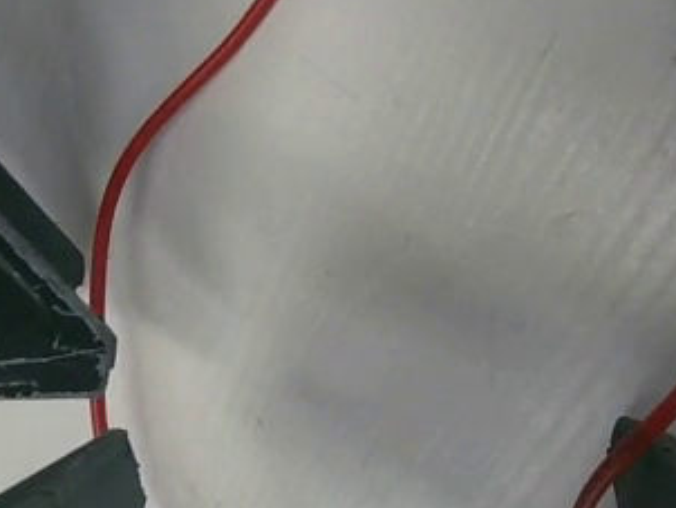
Pixel (260, 3) lies at roughly 0.187 m from the camera.
The distance from the camera to pixel (540, 182) comes out to 0.165 m.
In terms of distance to the camera, between pixel (233, 468) and pixel (88, 325) the larger belongs to pixel (233, 468).
Seen from the camera, pixel (585, 307) lies at a depth of 0.162 m.
